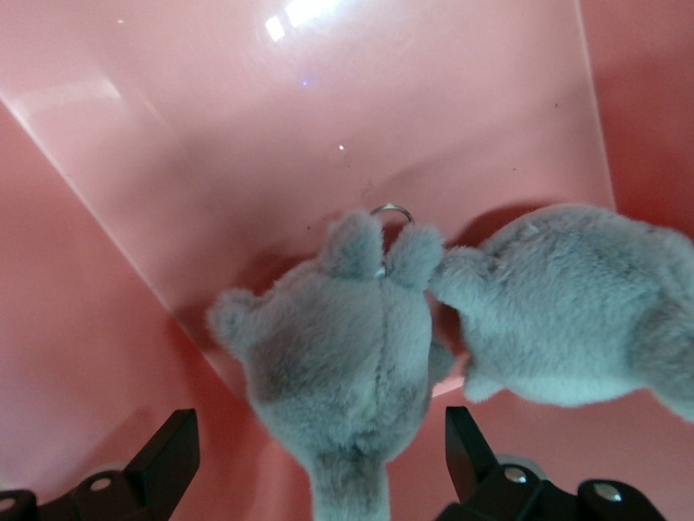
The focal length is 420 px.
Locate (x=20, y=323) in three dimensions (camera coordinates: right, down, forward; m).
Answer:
(-0.109, 0.020, 0.137)

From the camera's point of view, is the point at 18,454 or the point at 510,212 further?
the point at 510,212

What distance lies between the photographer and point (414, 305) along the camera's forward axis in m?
0.167

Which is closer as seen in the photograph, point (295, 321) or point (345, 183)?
point (295, 321)

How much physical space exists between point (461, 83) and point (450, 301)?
0.089 meters

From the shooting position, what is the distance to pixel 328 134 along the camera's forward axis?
0.575 feet

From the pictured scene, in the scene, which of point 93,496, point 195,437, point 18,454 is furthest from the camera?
point 195,437

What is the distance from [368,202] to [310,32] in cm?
7.2

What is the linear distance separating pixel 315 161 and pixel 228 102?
0.136 ft

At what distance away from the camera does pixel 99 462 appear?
0.144 metres

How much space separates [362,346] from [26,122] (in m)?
0.159

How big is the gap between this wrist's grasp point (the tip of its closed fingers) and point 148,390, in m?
0.077

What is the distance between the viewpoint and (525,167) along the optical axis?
0.615 ft

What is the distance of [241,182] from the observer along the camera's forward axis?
181mm

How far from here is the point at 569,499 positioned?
0.101 metres

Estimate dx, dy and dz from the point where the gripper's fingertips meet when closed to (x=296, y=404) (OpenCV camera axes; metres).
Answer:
(-0.008, -0.008, -0.011)

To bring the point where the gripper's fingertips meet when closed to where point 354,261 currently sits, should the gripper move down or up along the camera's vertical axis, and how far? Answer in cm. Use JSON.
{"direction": "up", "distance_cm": 6.0}

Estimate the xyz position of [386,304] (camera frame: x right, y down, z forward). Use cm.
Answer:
(1.4, 1.6, 16.0)

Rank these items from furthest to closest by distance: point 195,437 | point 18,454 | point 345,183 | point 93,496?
point 345,183 > point 195,437 > point 18,454 > point 93,496

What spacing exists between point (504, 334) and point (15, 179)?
194mm

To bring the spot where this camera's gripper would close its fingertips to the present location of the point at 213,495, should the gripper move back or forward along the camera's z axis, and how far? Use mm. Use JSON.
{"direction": "forward", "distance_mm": 25}

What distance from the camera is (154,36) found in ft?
0.508

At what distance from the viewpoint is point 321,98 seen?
6.64 inches

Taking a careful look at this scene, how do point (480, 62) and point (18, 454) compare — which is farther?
point (480, 62)

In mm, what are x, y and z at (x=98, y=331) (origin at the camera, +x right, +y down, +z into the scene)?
(-100, 28, 165)

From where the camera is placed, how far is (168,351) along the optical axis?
199 millimetres

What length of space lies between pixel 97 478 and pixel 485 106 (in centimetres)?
18.3
